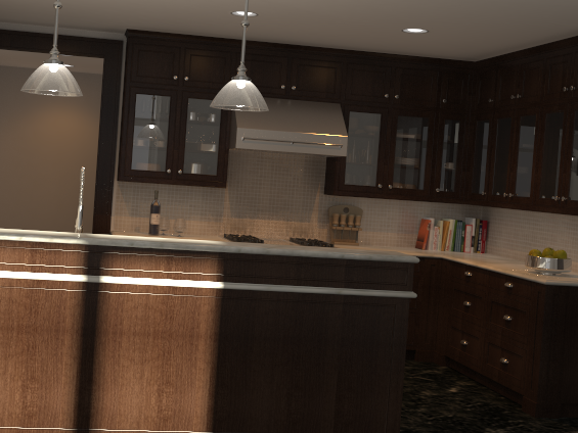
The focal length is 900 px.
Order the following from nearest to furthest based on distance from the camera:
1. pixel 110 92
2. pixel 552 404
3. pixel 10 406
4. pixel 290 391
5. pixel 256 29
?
pixel 10 406 → pixel 290 391 → pixel 552 404 → pixel 256 29 → pixel 110 92

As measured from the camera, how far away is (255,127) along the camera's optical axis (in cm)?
731

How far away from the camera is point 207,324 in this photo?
4547 mm

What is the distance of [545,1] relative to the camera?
538 cm

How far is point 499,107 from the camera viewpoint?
7556 millimetres

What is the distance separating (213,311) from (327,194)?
3.55 metres

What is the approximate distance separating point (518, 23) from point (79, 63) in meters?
5.51

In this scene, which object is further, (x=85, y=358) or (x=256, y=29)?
(x=256, y=29)

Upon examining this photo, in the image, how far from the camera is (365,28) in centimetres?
662

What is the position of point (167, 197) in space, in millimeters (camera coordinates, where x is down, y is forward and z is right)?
(-164, 7751, -1054)

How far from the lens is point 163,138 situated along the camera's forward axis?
743 centimetres

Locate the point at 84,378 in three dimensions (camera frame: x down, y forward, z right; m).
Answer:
(0.80, 4.42, -1.01)

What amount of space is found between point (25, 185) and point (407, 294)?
7249 millimetres

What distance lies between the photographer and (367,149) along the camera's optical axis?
7.85 metres

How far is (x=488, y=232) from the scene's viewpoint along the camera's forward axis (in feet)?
27.2

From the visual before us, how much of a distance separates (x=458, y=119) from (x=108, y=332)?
14.9ft

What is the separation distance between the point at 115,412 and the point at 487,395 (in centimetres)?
317

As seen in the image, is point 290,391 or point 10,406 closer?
point 10,406

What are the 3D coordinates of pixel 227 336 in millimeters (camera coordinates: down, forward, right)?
(608, 4578, -313)

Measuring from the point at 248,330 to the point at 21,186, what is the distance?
7.02 meters

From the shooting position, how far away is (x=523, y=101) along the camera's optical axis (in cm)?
718

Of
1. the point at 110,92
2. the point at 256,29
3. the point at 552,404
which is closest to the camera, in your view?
the point at 552,404
